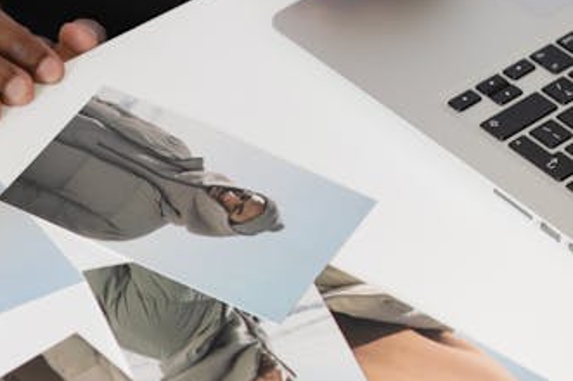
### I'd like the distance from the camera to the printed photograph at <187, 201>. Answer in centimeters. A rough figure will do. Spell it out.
One hundred seventeen centimetres.

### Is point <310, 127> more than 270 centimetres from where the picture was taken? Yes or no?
No.

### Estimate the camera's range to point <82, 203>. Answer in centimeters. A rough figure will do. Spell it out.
One hundred seventeen centimetres.

